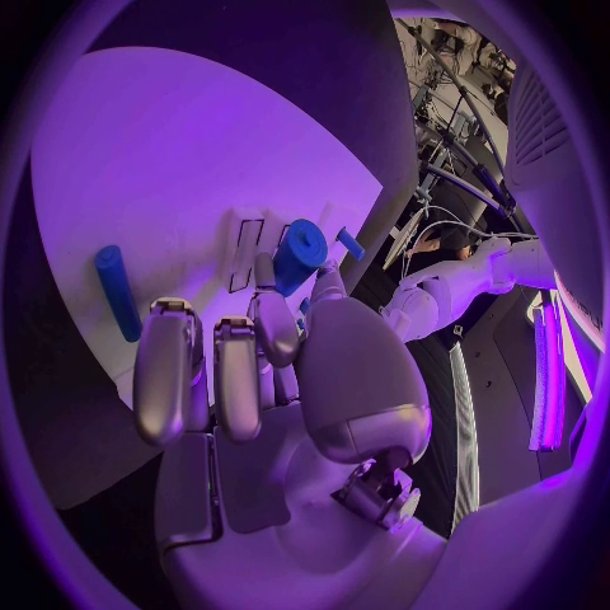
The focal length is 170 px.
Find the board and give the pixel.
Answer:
(153, 153)

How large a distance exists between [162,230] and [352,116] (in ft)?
0.565

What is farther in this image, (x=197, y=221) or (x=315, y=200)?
(x=315, y=200)

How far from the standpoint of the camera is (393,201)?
37.9cm

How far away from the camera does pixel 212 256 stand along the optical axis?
114mm

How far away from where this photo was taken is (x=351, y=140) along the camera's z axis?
139mm

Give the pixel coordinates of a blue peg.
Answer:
(115, 290)

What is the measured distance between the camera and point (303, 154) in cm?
11.4

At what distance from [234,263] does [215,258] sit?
0.60 inches

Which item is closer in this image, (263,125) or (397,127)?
(263,125)

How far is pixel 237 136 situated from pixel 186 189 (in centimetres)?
3.7

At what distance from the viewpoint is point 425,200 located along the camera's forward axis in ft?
3.295

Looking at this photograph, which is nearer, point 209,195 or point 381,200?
point 209,195

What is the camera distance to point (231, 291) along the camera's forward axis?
0.451ft

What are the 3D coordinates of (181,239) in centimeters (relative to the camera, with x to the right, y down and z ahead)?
(-7.3, -3.2, 8.7)

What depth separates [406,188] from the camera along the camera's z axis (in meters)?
0.401

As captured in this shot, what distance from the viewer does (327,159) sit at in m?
0.134

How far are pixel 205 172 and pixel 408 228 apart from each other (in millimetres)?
1721

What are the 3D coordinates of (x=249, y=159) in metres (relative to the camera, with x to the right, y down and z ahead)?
(-0.031, -0.072, 0.089)
